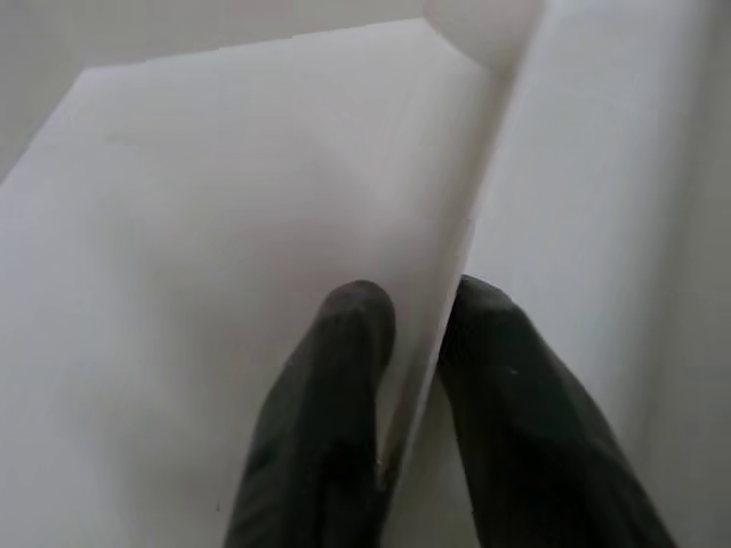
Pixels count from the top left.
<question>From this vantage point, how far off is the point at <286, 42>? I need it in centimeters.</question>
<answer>18.6cm</answer>
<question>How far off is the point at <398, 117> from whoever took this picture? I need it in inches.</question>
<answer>5.8in</answer>
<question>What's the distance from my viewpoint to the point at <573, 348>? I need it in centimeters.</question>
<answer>10.2cm</answer>
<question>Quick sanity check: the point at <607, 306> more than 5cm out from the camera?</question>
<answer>Yes</answer>
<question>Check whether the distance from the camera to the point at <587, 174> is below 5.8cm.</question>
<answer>No</answer>
